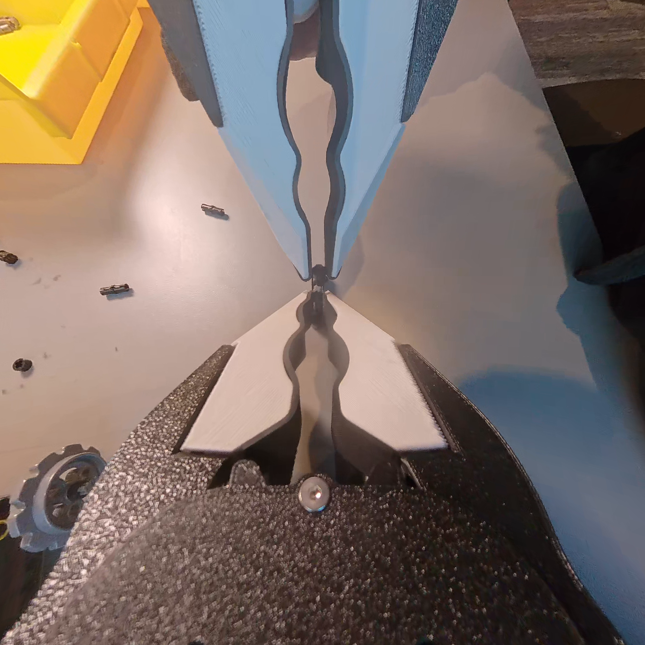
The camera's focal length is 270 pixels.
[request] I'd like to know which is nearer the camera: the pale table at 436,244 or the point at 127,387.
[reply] point at 127,387
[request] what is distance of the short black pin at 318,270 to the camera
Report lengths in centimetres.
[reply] 13.4
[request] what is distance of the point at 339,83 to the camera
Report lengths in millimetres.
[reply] 93
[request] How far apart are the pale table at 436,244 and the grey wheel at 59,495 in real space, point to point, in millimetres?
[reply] 235
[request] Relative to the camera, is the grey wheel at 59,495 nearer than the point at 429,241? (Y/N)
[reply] Y
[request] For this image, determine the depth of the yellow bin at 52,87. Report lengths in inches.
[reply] 6.8
